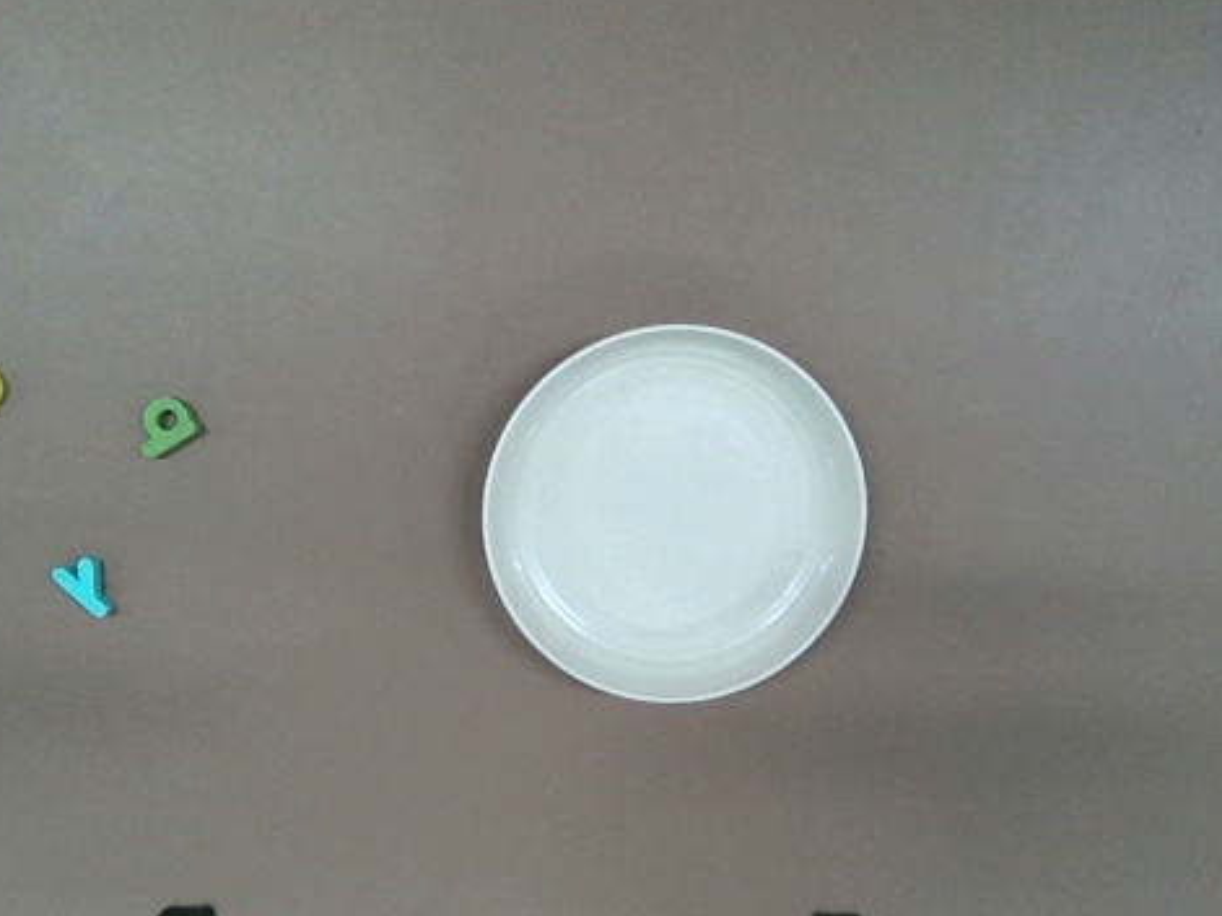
(1) Quick check: width of the beige plate? In centimeters, please.
Solution: 20.0 centimeters
(2) i need the depth for the beige plate
In centimeters, please.
Solution: 53.9 centimeters
